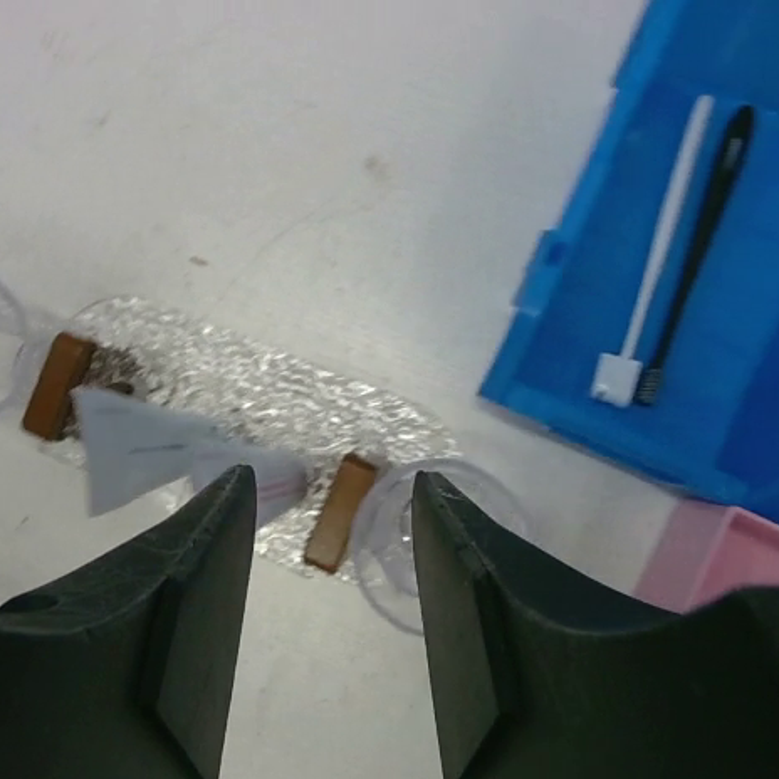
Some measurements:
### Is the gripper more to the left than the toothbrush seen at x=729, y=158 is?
Yes

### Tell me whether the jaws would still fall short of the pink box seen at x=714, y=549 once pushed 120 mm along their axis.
No

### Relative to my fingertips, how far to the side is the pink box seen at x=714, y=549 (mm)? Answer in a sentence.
I need to move sideways to line up with the pink box seen at x=714, y=549, and the move is 178 mm right.

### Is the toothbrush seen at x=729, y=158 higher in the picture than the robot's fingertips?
Yes.

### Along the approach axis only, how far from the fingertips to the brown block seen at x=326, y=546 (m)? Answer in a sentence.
The forward distance from the fingertips along the tool axis to the brown block seen at x=326, y=546 is 0.074 m.

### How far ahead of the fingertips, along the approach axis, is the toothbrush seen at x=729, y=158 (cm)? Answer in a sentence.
The forward offset of the toothbrush seen at x=729, y=158 from the gripper's fingertips along the approach axis is 26.7 cm.

